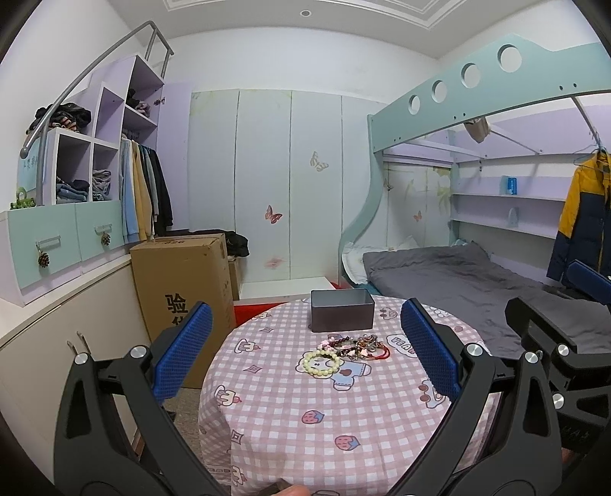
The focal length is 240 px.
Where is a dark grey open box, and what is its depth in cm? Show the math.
Pixel: (342, 310)
Edge pixels: (309, 311), (374, 309)
Span in pixels = √((374 − 309)² + (311 − 309)²) = 65 px
Real span ≈ 14.3 cm
Distance = focal length × real span ÷ span in pixels = 240 × 14.3 ÷ 65 = 52.8 cm
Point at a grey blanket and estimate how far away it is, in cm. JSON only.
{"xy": [458, 282], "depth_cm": 114.0}
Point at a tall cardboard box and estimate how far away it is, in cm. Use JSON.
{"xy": [183, 290], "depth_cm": 93.6}
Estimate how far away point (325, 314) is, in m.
0.493
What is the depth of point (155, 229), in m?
1.249
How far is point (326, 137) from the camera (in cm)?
165.8
